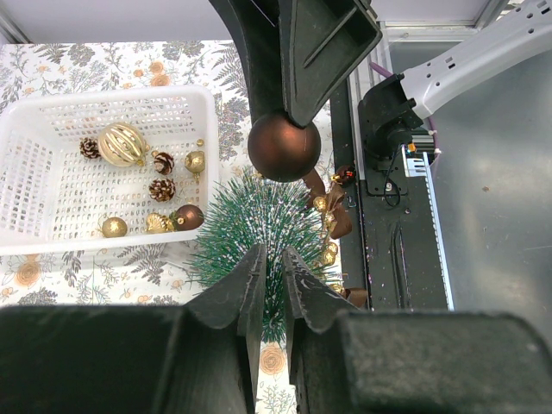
In the approach direction, what's the distance between the fingertips and the brown ball @ (191,216)? Report lengths in cm. -> 25.5
How much lateral travel brings the tool tip in line with the brown ball @ (191,216)? Report lengths in cm. Use signs: + is left. -> +13.6
